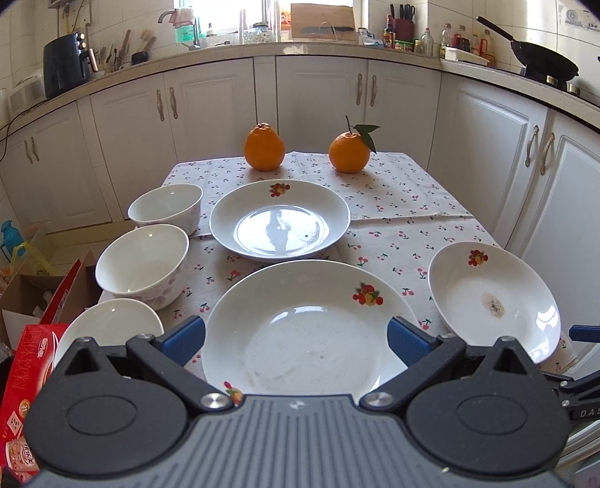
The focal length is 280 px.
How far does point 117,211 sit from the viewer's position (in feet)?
4.022

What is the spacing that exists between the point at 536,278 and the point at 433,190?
28.9cm

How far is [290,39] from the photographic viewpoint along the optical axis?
3.885 ft

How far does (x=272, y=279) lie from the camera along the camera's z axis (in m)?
0.273

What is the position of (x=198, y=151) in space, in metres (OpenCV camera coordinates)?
(-0.433, -0.443, 1.122)

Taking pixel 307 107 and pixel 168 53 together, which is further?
pixel 168 53

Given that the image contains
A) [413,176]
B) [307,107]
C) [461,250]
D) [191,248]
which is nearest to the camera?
[461,250]

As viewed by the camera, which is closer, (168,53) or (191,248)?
(191,248)

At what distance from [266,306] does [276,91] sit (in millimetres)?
1023

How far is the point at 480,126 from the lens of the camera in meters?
0.834

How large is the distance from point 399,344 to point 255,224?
300mm

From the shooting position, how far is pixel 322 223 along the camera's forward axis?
0.384m

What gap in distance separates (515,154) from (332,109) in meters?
0.760

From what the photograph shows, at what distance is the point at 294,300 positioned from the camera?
273 millimetres

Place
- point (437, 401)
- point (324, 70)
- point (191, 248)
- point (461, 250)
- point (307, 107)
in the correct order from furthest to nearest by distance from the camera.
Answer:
1. point (307, 107)
2. point (324, 70)
3. point (191, 248)
4. point (461, 250)
5. point (437, 401)

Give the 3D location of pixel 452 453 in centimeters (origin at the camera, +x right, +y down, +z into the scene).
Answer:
(3.1, 4.0, 3.8)

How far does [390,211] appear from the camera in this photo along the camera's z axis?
16.85 inches

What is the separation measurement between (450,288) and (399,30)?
159.6cm

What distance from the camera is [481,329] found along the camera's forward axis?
0.789ft

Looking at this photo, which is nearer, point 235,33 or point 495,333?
point 495,333

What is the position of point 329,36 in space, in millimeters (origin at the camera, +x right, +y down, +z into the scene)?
(172, -1156, 1160)

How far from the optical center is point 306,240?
1.177 feet

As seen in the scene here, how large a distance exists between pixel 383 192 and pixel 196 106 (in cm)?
91.0
